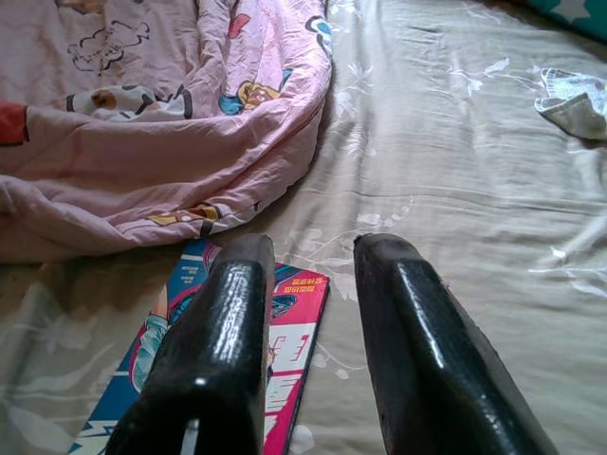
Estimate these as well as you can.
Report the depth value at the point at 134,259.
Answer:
38.6 cm
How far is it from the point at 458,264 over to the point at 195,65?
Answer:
46.3 cm
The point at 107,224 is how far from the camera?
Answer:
35.8 cm
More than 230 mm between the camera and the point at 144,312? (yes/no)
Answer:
Yes
